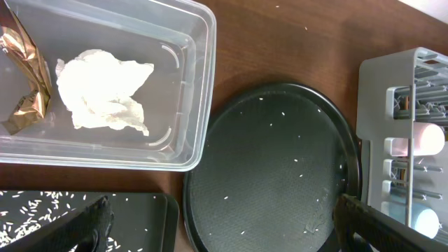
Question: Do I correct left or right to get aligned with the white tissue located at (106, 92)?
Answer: left

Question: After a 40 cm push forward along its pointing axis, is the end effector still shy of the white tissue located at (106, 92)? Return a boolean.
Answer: false

